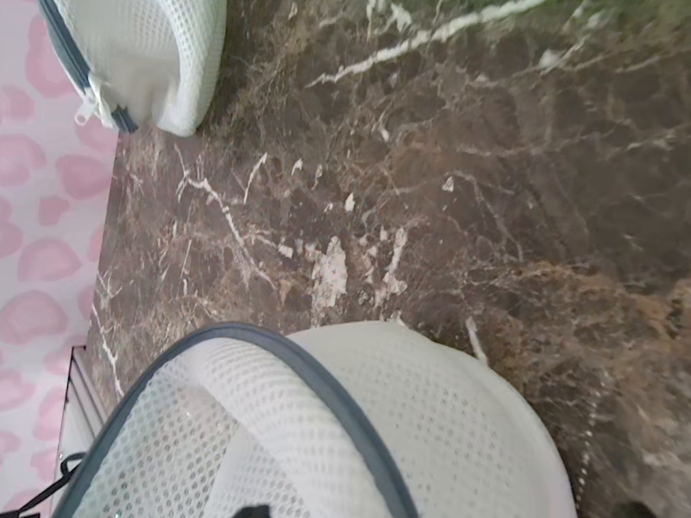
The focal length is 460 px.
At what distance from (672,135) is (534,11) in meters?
0.077

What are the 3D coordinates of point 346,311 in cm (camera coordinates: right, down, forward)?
(0.3, 2.7, 25.7)

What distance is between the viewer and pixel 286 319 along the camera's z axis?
304 millimetres

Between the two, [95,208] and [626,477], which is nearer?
[626,477]

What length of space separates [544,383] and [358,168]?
5.83 inches

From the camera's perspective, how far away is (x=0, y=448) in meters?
0.715

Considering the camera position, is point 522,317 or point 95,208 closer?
point 522,317

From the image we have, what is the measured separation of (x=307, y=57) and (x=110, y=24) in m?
0.136

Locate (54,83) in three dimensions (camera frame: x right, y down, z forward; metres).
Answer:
(-0.338, -0.195, 0.633)

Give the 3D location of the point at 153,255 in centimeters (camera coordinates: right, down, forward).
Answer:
(-18.4, -0.3, 50.3)

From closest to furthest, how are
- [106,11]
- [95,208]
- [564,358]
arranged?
1. [564,358]
2. [106,11]
3. [95,208]

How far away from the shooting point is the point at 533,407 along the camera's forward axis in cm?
16.3

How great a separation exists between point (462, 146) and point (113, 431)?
0.552 feet

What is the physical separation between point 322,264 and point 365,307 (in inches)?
1.79

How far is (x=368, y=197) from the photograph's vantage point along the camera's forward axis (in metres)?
0.250

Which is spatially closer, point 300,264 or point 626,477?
point 626,477

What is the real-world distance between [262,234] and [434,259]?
16.0cm

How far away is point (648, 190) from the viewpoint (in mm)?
136

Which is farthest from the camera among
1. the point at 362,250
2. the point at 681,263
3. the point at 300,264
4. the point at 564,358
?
the point at 300,264

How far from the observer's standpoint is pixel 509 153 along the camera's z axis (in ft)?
0.593

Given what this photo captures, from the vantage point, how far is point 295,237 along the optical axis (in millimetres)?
303

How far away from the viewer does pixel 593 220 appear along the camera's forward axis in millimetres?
150

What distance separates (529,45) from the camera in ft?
0.580
